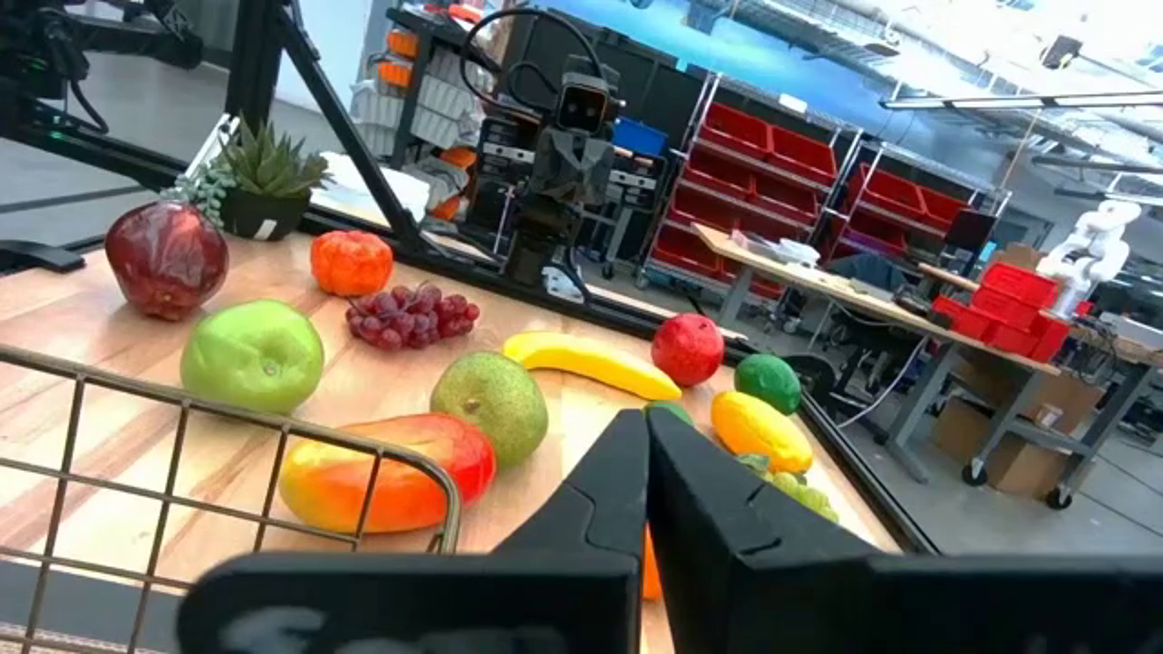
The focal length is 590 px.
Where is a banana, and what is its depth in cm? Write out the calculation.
Pixel: (555, 351)
Opposite edges: (507, 340), (674, 383)
Apparent size = √((674 − 507)² + (383 − 340)²) = 172 px
Real size ≈ 17.4 cm
Depth = focal length × real size / apparent size = 590 × 17.4 / 172 = 59.7 cm
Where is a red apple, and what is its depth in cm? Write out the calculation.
Pixel: (168, 253)
Opposite edges: (126, 296), (203, 219)
Apparent size = √((203 − 126)² + (296 − 219)²) = 109 px
Real size ≈ 7.5 cm
Depth = focal length × real size / apparent size = 590 × 7.5 / 109 = 40.6 cm
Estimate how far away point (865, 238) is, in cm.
458.9
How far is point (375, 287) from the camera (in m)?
0.58
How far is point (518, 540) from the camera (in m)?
0.06
